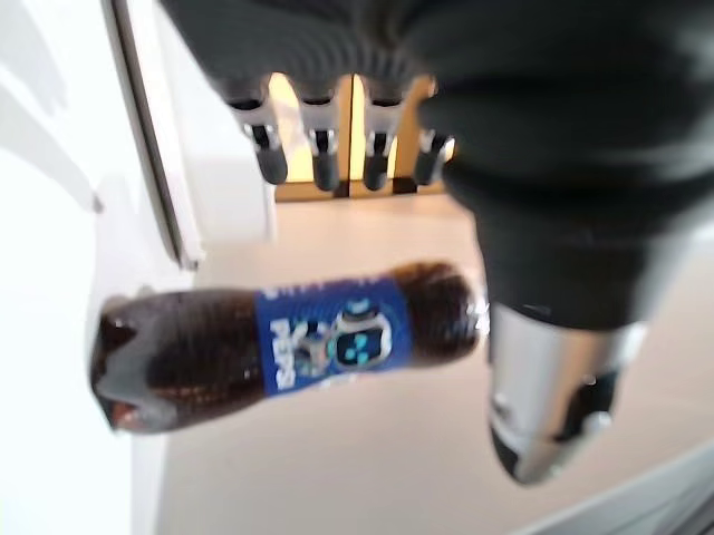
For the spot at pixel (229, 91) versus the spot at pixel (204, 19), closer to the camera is the spot at pixel (204, 19).
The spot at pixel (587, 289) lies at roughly 7.0 cm from the camera.
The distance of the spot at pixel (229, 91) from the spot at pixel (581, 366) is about 12.9 cm.
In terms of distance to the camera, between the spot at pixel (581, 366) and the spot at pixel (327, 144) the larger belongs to the spot at pixel (327, 144).
